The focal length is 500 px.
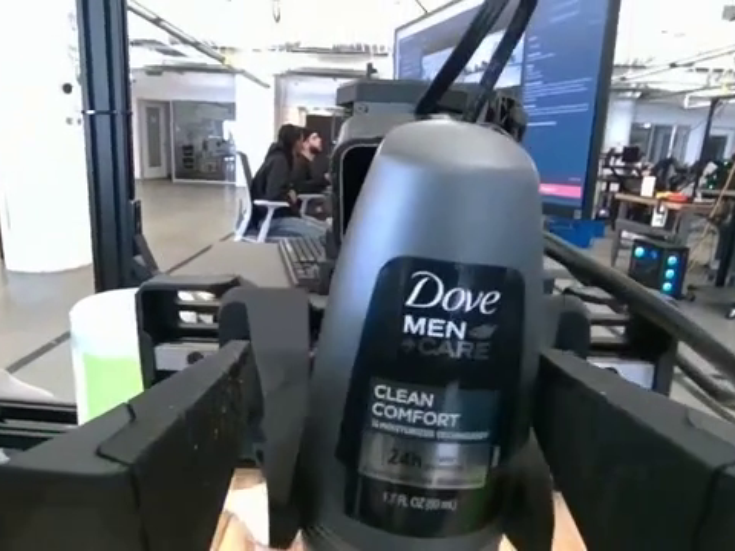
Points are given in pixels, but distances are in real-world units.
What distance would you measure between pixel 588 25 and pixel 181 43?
191.66 inches

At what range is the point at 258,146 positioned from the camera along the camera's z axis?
498.8 centimetres

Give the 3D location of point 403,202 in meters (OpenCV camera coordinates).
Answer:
(0.006, -0.013, 0.086)

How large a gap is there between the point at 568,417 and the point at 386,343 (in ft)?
0.115

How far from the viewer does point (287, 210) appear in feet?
11.115

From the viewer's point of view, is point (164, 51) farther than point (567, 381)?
Yes

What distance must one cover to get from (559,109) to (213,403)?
2.817ft

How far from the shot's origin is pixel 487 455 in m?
0.090

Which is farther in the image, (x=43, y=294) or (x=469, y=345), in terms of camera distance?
(x=43, y=294)

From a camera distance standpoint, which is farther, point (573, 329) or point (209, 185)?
point (209, 185)

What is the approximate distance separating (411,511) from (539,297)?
0.045 meters

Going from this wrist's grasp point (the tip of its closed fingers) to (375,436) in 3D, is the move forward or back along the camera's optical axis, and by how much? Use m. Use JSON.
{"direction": "back", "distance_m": 0.020}

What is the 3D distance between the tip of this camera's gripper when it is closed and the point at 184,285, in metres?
0.090

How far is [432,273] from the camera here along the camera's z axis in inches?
3.34

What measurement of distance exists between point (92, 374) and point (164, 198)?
497.0 centimetres

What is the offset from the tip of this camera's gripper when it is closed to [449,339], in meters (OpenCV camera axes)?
(0.009, -0.008, -0.024)

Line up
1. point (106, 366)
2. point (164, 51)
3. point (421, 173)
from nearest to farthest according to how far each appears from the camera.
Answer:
point (421, 173) < point (106, 366) < point (164, 51)

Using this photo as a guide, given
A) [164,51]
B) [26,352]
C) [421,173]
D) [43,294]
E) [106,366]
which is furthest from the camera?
[164,51]

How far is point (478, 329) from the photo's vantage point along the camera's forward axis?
8.6cm

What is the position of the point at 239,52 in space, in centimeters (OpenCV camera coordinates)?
(-126.7, -220.2, 484.9)

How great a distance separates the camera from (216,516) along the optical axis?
0.085 meters

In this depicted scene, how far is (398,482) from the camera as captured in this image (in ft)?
0.292

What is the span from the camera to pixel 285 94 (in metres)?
4.949

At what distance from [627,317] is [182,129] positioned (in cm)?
522.6

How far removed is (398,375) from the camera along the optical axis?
8.7cm

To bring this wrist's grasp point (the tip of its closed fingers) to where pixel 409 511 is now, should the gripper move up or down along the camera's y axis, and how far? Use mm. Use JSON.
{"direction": "down", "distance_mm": 23}

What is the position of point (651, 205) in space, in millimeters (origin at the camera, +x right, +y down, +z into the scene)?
(2843, -698, 5114)
